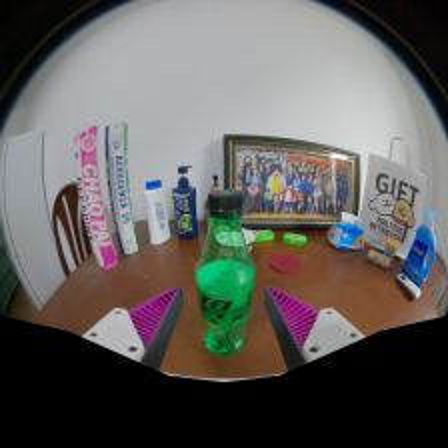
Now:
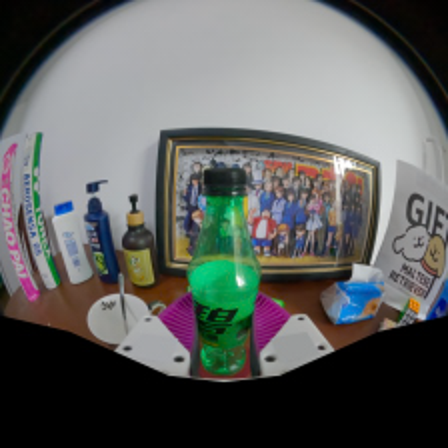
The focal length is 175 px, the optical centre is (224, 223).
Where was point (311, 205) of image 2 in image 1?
[315, 182]
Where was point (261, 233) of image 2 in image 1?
[287, 198]
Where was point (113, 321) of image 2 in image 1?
hidden
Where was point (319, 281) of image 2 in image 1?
[323, 230]
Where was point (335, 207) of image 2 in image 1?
[329, 183]
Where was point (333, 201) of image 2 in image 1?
[329, 179]
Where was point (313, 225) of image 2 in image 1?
[316, 194]
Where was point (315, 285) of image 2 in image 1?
[321, 232]
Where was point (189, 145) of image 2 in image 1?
[241, 144]
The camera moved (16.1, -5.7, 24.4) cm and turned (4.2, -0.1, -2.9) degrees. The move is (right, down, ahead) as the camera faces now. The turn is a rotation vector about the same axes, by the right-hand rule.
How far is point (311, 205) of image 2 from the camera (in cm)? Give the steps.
Match in image 1: (315, 182)
Lens distortion: too large to triangulate
Estimated depth ≈ 38.3 cm
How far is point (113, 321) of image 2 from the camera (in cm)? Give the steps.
Match in image 1: hidden, so can't triangulate
Estimated depth ≈ 18.7 cm
